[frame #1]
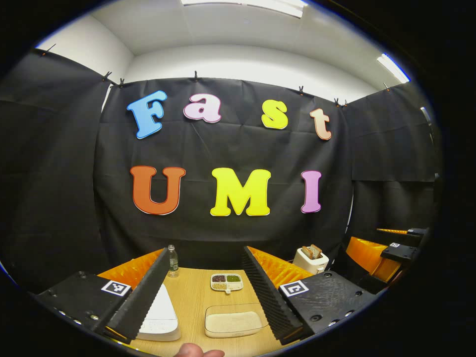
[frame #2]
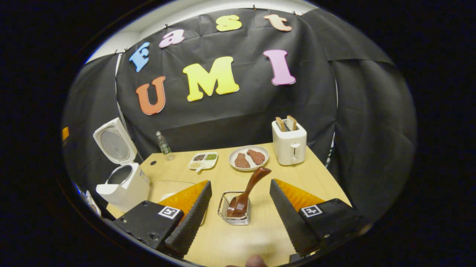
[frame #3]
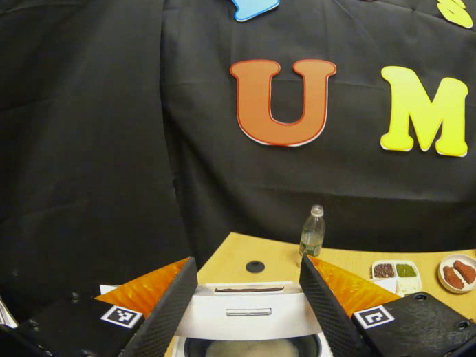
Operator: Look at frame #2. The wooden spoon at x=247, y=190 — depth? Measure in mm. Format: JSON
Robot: {"answer_mm": 260}
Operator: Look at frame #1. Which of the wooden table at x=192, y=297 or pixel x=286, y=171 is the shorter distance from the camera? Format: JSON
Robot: {"answer": "wooden table at x=192, y=297"}
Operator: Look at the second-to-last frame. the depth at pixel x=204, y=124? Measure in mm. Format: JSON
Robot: {"answer_mm": 749}
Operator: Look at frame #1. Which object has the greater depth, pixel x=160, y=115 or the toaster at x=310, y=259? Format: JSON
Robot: {"answer": "pixel x=160, y=115"}
